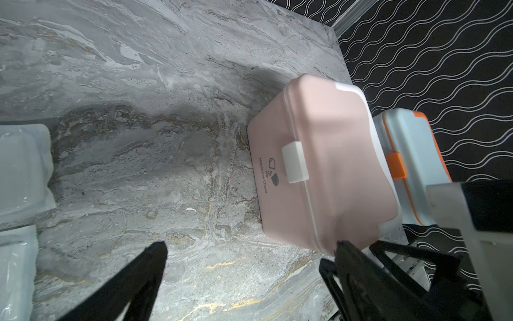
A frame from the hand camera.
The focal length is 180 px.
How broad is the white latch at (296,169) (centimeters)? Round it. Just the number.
3

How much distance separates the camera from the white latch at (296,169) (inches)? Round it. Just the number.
9

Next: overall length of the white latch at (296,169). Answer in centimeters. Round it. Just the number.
5

